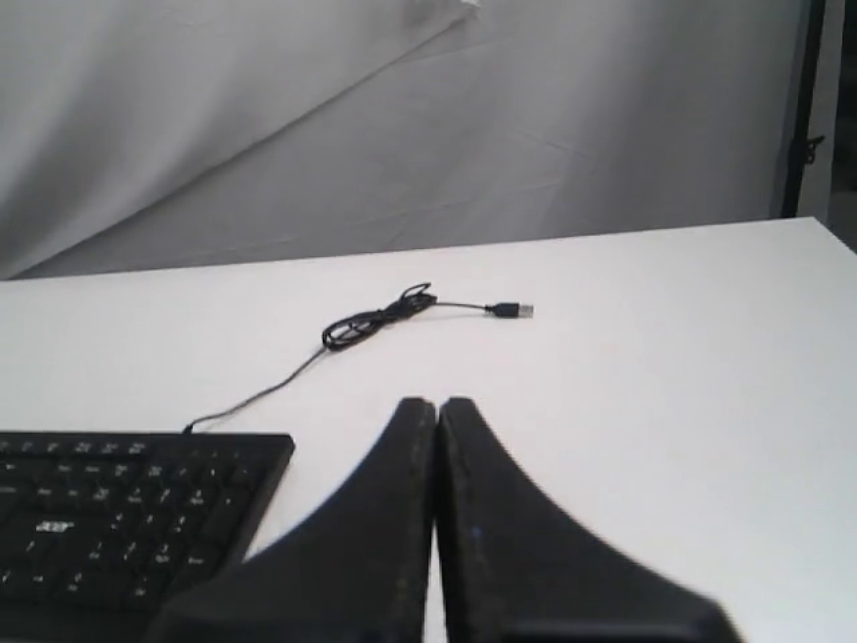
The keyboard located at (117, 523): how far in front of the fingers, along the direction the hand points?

Around 7.9 inches

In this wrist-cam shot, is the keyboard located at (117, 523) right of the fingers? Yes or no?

No

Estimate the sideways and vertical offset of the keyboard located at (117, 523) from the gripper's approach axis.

6.7 inches left, 6.7 inches down

